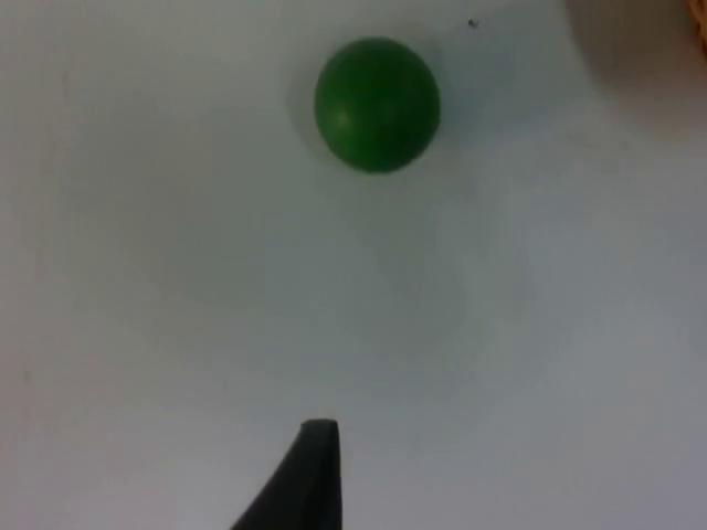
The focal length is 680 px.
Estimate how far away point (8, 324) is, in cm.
25.5
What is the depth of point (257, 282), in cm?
25.5
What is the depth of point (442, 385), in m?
0.258
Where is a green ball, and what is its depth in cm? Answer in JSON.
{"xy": [379, 105], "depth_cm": 21.3}
